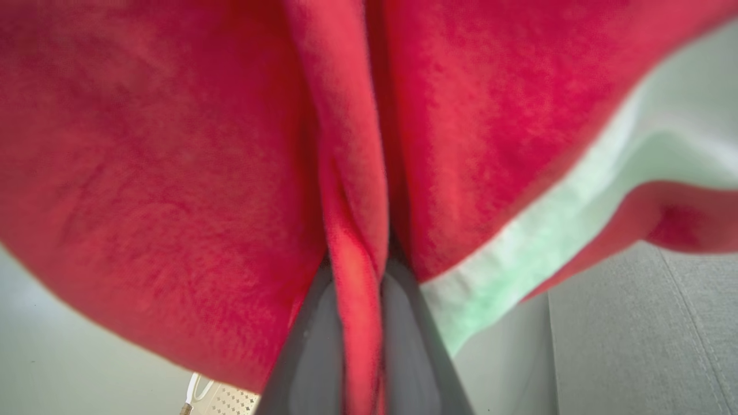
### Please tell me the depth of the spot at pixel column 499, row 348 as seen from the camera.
about 524 mm

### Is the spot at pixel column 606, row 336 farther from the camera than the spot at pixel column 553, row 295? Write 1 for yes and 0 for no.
0

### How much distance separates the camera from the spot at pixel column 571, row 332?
about 349 mm

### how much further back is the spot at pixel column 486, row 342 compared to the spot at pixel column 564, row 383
about 198 mm

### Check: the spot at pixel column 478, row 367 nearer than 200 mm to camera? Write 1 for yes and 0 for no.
0

